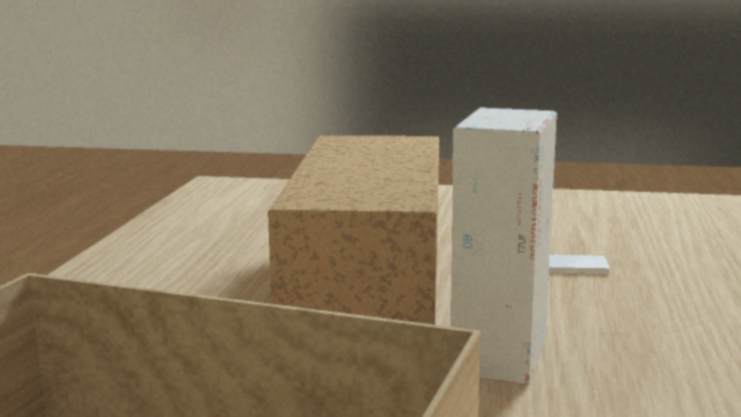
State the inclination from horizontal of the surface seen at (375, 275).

around 90 degrees

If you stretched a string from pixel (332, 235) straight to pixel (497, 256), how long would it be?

around 6.4 cm

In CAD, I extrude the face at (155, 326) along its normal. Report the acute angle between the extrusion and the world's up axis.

around 90 degrees

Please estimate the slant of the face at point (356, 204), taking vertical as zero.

around 90 degrees

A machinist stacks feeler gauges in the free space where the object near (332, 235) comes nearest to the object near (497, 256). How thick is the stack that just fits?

around 0.9 cm

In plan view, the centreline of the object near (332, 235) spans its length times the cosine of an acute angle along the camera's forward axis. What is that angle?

around 5 degrees

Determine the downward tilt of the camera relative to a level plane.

around 16 degrees

